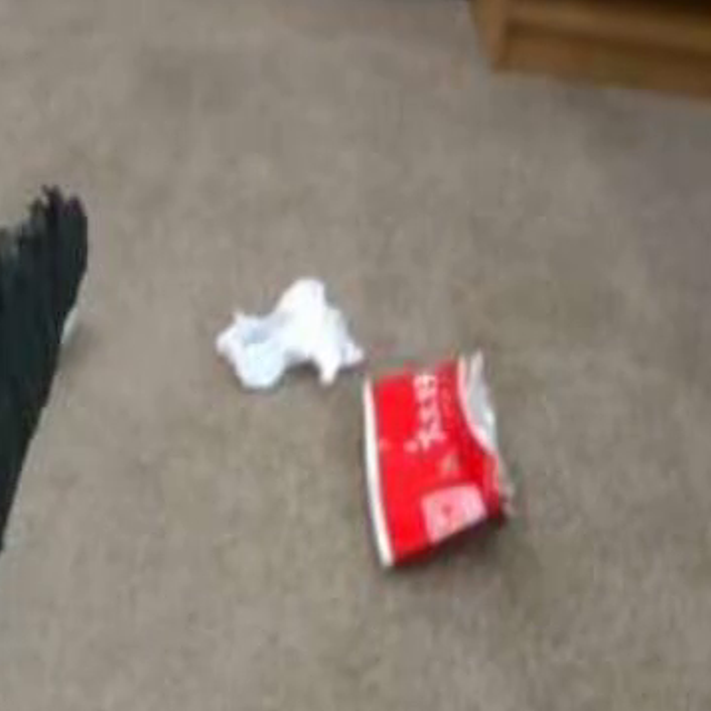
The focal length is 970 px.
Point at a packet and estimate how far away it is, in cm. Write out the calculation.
Position in the image: (431, 463)
Edges: (365, 473), (500, 448)
Span in the image = √((500 − 365)² + (473 − 448)²) = 137 px
Physical span ≈ 9.5 cm
Depth = focal length × physical span ÷ span in the image = 970 × 9.5 ÷ 137 = 67.3 cm
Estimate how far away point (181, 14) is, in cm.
137.3
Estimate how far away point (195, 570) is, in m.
0.584
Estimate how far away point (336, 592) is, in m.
0.588
